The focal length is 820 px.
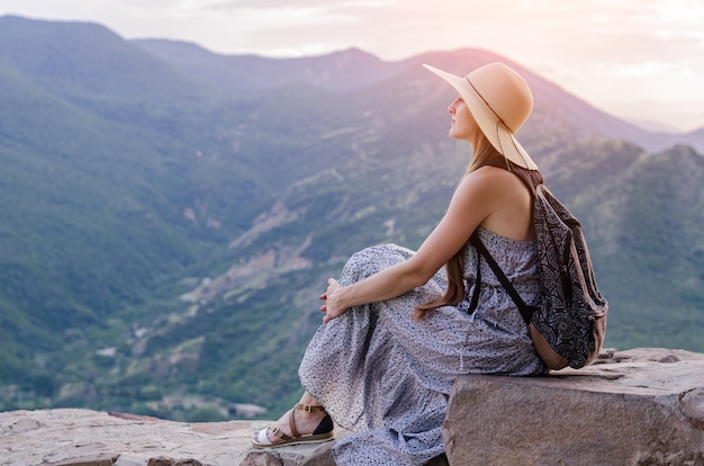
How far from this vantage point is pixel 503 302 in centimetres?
372

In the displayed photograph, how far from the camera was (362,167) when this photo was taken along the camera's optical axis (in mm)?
77312

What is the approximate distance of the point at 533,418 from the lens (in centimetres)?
357

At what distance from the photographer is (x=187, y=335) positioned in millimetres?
58844

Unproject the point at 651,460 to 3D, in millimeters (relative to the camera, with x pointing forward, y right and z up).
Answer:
(3412, 1254, -953)

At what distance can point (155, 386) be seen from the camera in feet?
165

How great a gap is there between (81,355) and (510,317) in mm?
57677

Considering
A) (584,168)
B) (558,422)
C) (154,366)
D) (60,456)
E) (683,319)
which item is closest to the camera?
(558,422)

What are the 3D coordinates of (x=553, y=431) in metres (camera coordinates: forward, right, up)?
(3.54, 0.88, -0.86)

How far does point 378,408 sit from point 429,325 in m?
0.51

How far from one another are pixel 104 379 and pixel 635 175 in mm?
34858

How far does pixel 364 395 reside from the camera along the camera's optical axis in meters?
4.00

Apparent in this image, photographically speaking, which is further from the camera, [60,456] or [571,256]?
[60,456]

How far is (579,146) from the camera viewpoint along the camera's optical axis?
45219mm

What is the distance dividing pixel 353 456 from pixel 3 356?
55271mm

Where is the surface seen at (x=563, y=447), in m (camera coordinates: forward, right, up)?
(3.52, 0.92, -0.93)

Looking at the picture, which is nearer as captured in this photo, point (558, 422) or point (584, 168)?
point (558, 422)

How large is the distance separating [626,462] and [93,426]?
385 centimetres

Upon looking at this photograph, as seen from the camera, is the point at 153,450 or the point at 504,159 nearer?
the point at 504,159

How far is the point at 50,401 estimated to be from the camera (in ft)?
161

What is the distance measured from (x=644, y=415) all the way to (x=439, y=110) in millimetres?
69149

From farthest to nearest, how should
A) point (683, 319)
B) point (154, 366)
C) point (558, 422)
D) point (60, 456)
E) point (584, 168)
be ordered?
point (154, 366)
point (584, 168)
point (683, 319)
point (60, 456)
point (558, 422)

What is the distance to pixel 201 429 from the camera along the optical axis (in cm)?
557
